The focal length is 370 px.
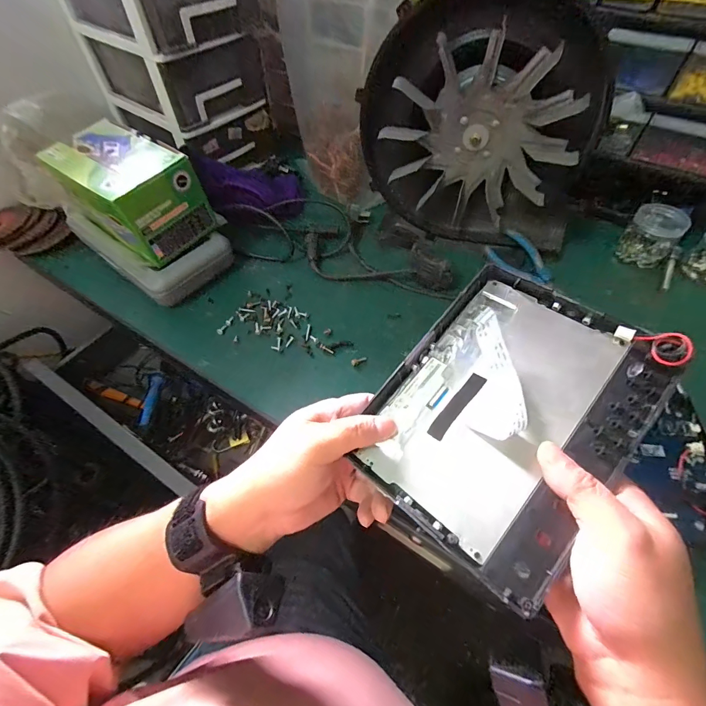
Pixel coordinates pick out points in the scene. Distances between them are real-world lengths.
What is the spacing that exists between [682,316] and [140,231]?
681mm

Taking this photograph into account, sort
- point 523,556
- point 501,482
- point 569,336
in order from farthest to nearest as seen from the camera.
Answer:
1. point 569,336
2. point 501,482
3. point 523,556

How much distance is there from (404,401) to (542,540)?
114 mm

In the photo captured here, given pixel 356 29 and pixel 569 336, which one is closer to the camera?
pixel 569 336

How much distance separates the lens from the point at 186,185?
439 mm

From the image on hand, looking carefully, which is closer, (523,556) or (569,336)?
(523,556)

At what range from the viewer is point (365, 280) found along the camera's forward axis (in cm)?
50.6

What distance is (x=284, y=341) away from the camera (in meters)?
0.456

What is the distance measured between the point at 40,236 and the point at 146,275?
230 mm

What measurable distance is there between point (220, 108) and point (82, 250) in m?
0.304

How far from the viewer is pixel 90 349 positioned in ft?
1.959

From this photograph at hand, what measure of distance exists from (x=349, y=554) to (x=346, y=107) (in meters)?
0.671

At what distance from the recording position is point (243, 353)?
44.6cm

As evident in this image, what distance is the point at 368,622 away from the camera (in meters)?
0.522

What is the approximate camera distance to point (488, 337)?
0.252 meters

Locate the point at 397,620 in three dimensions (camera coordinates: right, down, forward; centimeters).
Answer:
(6.3, 37.9, 52.2)

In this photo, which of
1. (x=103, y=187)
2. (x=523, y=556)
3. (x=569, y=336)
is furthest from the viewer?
(x=103, y=187)

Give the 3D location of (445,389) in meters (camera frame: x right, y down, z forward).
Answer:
(0.066, 0.026, 0.261)

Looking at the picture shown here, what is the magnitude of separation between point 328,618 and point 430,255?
52.3 centimetres

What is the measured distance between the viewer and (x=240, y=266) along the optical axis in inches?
20.30

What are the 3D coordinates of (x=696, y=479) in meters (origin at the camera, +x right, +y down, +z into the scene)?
(0.312, 0.115, 0.335)

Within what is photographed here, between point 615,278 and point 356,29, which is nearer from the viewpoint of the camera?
point 356,29

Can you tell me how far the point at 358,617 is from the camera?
0.525 meters
